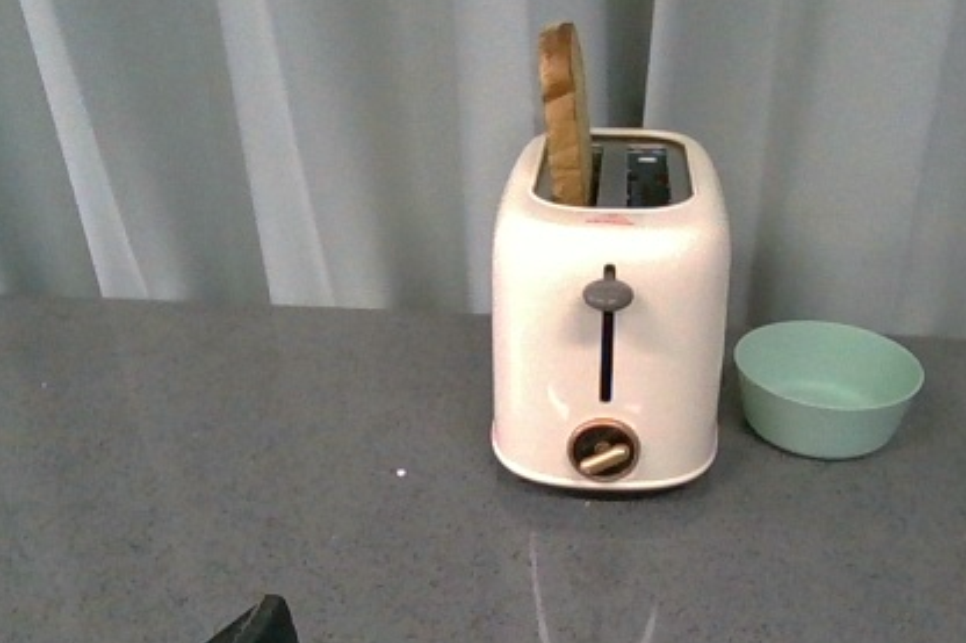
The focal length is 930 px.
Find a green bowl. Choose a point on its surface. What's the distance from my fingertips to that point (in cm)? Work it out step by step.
Where the fingertips would meet: pixel (656, 635), depth ≈ 10.2 cm
Green bowl: pixel (825, 386), depth ≈ 65.3 cm
Forward = object depth − fingertip depth = 65.3 − 10.2 = 55.1 cm
Right of the fingertips ≈ 16.8 cm
Down from the fingertips ≈ -5.9 cm
Distance = √(forward² + right² + down²) = √(55.1² + 16.8² + (-5.9)²) = 57.9 cm
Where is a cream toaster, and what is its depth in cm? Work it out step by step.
Pixel: (609, 289)
Edges: (493, 311), (725, 311)
Size in the image = 725 − 493 = 232 px
Actual size ≈ 12.2 cm
Distance from the camera = focal length × actual size ÷ size in the image = 930 × 12.2 ÷ 232 = 48.9 cm
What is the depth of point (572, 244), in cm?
46.0
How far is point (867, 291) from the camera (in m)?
0.728
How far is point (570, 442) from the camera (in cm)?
50.6
